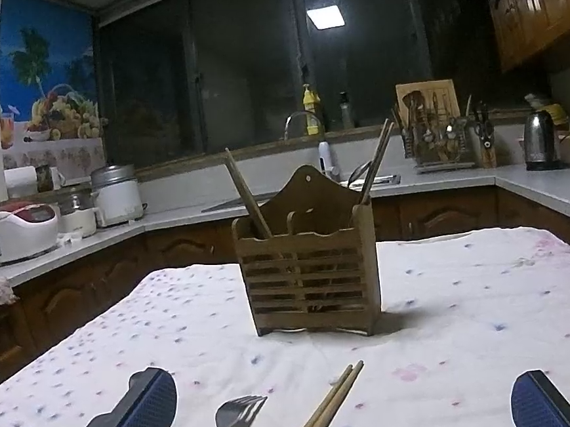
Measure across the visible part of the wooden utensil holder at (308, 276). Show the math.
True size ≈ 19.5 cm
Edge pixels: (297, 169), (312, 329)
Apparent size = √((312 - 297)² + (329 - 169)²) = 161 px
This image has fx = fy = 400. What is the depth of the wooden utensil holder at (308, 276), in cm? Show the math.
Depth = focal length · true size / apparent size = 400 · 19.5 / 161 = 48.4 cm
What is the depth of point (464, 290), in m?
0.513
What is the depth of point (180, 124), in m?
2.234
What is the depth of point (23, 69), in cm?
149.6
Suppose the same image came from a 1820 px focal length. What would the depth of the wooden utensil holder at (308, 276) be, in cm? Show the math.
Depth = focal length · true size / apparent size = 1820 · 19.5 / 161 = 220.4 cm
